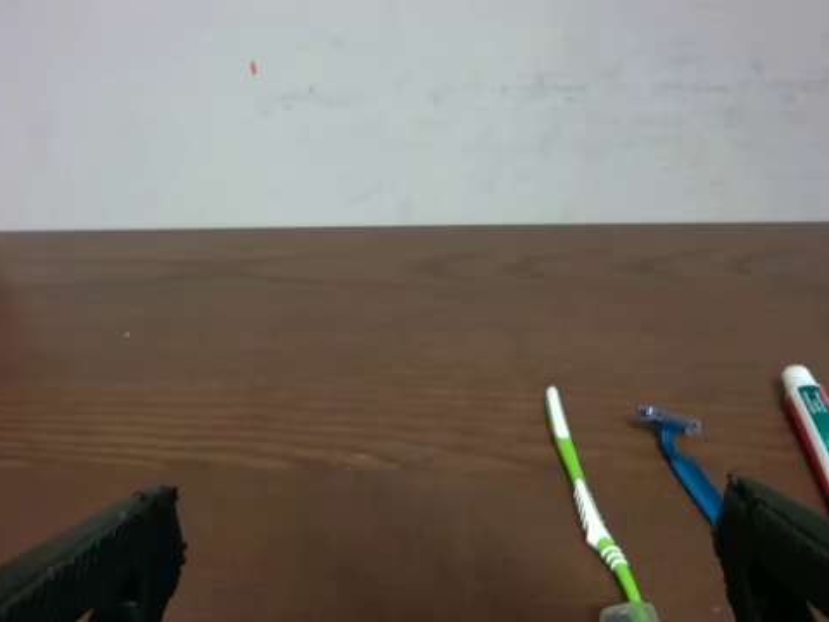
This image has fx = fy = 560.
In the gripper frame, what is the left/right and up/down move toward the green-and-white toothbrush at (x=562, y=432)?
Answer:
Move 7.3 cm to the right and 13.6 cm down.
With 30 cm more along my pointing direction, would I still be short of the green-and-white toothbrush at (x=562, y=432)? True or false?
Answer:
False
